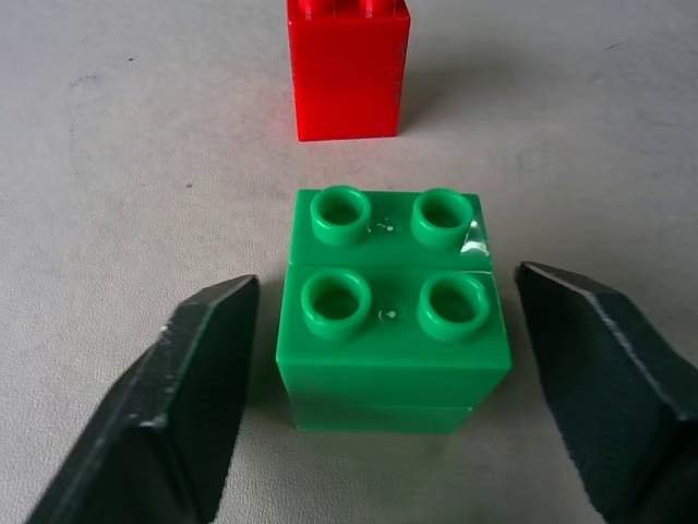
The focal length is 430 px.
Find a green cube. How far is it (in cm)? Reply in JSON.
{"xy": [394, 344], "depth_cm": 6.7}
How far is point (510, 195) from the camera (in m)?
0.122
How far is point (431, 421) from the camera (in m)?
0.080
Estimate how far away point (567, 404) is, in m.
0.077
